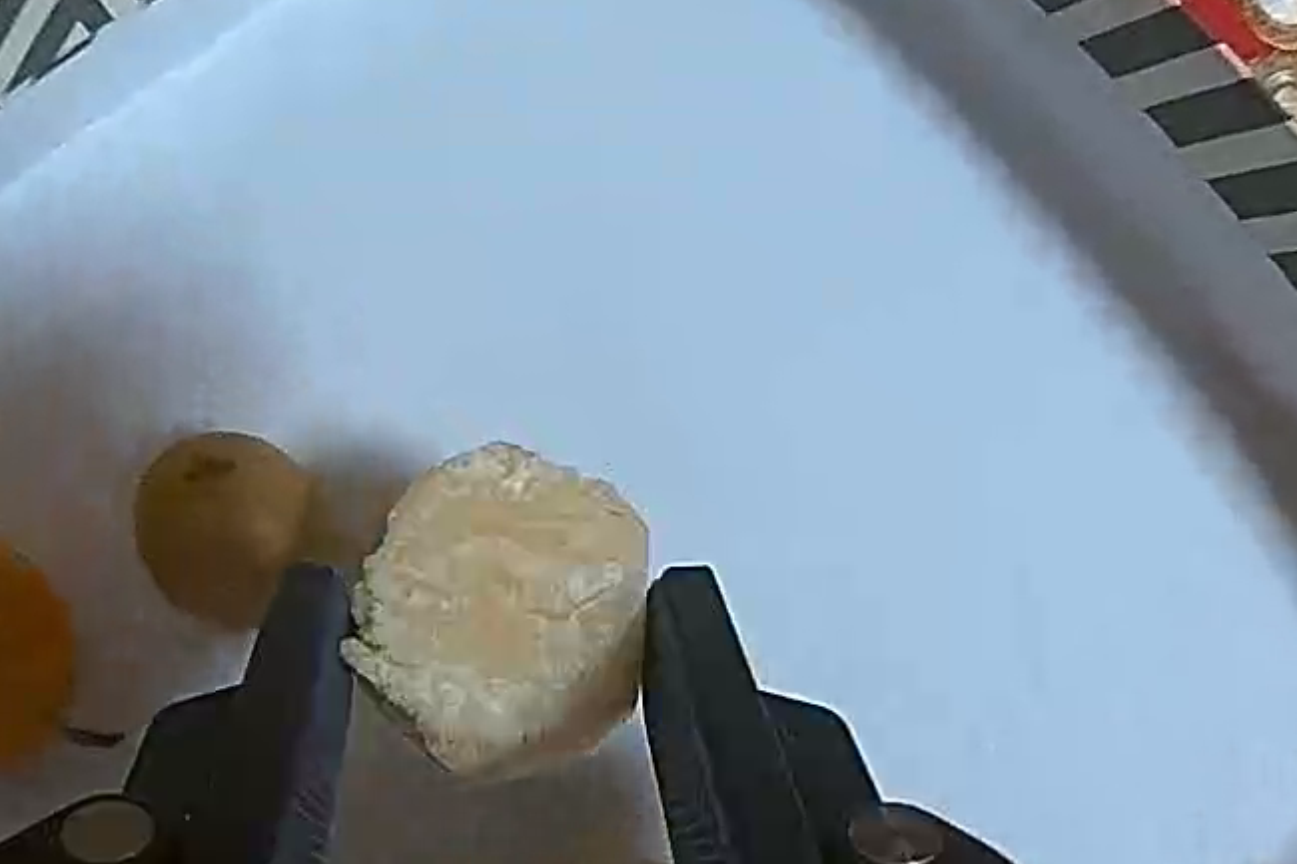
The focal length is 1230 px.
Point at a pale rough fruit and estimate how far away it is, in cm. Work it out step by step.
Location: (507, 575)
Edge pixels: (471, 774), (533, 453)
Apparent size = √((533 − 471)² + (774 − 453)²) = 327 px
True size ≈ 3.3 cm
Depth = focal length × true size ÷ apparent size = 1230 × 3.3 ÷ 327 = 12.4 cm
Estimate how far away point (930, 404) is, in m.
0.152
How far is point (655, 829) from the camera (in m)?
0.139
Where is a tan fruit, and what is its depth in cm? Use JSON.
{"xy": [220, 503], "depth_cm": 14.7}
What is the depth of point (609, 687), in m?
0.114
